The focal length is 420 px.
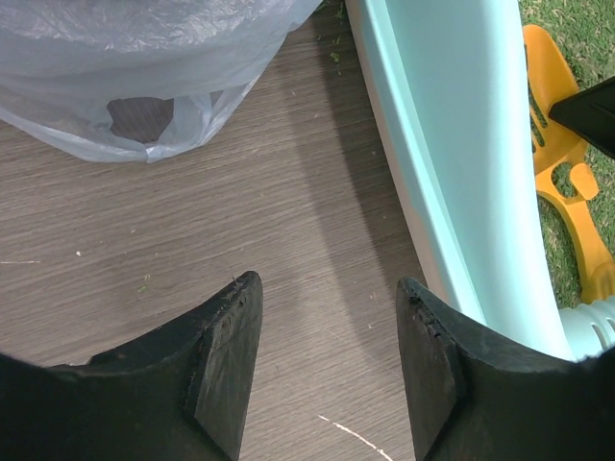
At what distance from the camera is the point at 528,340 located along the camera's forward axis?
0.208 m

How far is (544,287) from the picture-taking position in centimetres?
20.4

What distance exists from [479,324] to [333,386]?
0.226m

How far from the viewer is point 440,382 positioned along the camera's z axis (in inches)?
3.28

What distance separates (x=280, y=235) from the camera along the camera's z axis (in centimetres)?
30.8

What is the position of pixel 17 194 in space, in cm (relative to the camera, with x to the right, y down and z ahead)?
(-18.9, -2.4, 28.2)

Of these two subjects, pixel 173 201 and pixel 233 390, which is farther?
pixel 173 201

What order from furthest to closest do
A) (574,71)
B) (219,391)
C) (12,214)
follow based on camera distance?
(574,71), (12,214), (219,391)

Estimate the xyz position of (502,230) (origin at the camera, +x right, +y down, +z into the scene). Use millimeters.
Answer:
(99, 0, 205)

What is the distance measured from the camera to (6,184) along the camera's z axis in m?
0.282

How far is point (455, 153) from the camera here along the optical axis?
218mm

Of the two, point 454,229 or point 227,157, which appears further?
point 227,157

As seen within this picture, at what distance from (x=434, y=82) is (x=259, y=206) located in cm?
14.9

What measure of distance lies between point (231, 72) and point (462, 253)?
0.151m

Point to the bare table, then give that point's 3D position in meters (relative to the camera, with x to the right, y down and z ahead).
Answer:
[329, 288], at (0.017, 0.043, 0.309)

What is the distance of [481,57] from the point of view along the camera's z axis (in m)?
0.194

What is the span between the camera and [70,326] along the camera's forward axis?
277 millimetres

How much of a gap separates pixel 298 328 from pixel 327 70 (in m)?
0.202
